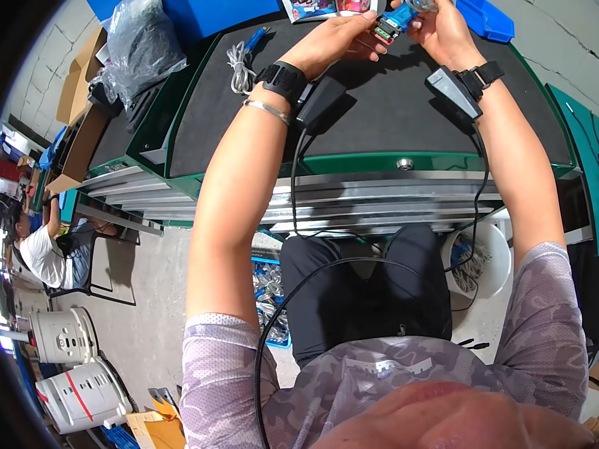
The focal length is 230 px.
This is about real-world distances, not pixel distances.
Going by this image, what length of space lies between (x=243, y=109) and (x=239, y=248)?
147 millimetres

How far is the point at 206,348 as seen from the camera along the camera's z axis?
0.560ft

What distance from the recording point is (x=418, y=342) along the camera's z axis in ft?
0.874

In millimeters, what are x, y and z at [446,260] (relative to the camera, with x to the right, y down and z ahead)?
(513, 129, 686)

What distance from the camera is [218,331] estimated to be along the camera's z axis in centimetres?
18.1

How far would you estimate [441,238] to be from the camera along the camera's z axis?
2.783ft

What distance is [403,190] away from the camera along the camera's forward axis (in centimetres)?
37.6

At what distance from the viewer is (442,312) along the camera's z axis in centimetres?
41.4

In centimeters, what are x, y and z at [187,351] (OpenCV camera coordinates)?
(-11.2, 11.8, 17.5)

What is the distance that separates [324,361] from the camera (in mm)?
260

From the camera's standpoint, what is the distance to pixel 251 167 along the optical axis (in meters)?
0.218

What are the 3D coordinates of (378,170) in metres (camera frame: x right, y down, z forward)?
(0.106, -0.074, 0.293)

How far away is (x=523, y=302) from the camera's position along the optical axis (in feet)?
0.472
